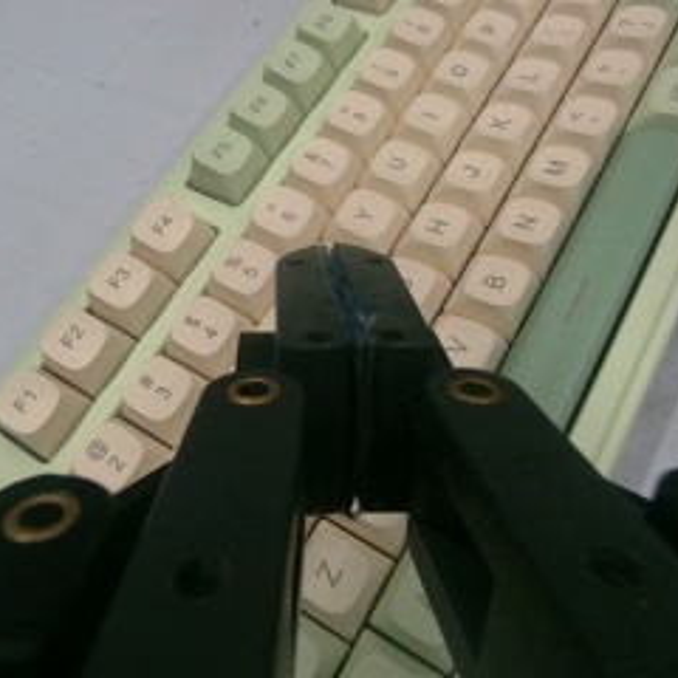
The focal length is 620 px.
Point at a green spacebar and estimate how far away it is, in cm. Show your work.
Location: (572, 317)
Opposite edges: (562, 253), (631, 285)
Size in pixels = √((631 - 562)² + (285 - 253)²) = 76 px
Real size ≈ 1.7 cm
Depth = focal length × real size / size in pixels = 620 × 1.7 / 76 = 13.9 cm
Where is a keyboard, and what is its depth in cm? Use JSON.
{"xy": [501, 139], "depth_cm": 16.3}
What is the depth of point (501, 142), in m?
0.163
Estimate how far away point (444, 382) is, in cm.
8.1
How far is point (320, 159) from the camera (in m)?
0.168
